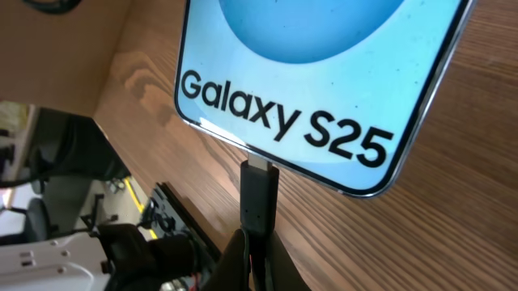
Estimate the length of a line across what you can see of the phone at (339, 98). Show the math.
Actual size ~ 7.1 cm
Edges: (174, 98), (431, 98)
Size in pixels = 431 - 174 = 257 px
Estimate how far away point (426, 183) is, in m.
0.246
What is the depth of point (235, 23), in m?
0.071
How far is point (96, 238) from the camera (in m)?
0.290
